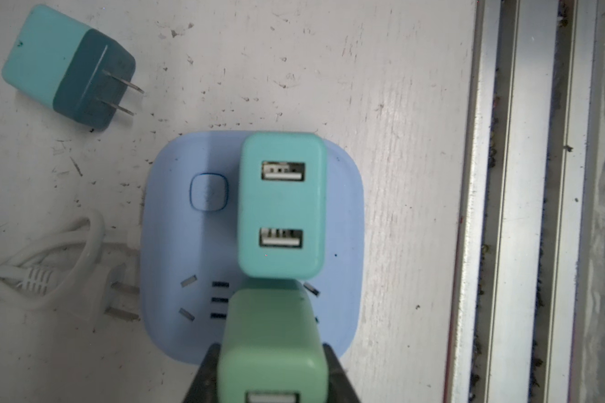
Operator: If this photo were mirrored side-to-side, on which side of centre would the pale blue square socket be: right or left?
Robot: right
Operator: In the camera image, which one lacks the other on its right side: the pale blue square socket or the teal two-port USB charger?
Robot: the teal two-port USB charger
